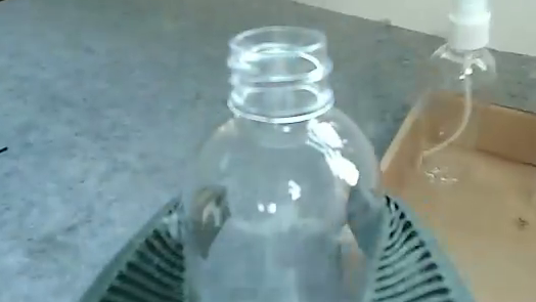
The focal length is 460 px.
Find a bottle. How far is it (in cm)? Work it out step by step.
Position in the image: (461, 70)
Edge pixels: (427, 64), (492, 85)
Apparent span = √((492 − 427)² + (85 − 64)²) = 68 px
Physical span ≈ 3.9 cm
Depth = focal length × physical span ÷ apparent span = 460 × 3.9 ÷ 68 = 26.4 cm
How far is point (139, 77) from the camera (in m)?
0.441
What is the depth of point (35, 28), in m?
0.537
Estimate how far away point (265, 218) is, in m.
0.088
